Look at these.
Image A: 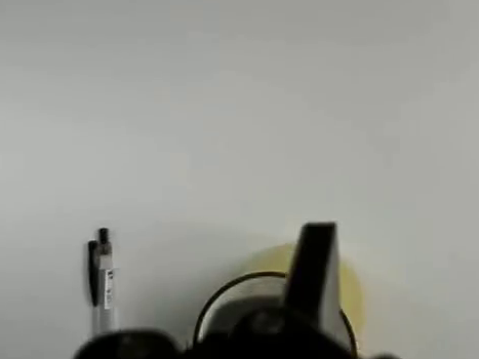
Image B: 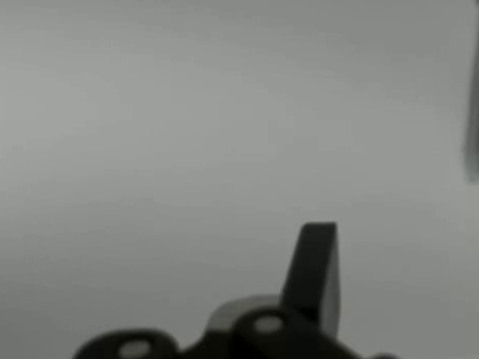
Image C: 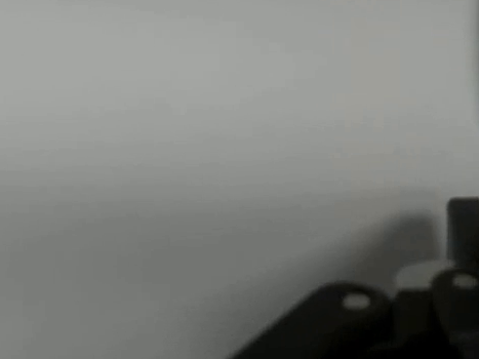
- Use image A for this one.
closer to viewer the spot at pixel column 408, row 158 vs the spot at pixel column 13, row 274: The spot at pixel column 408, row 158.
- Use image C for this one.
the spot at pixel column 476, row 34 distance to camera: 164 mm.
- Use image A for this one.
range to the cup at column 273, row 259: 521 mm.
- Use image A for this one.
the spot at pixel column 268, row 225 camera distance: 521 mm.
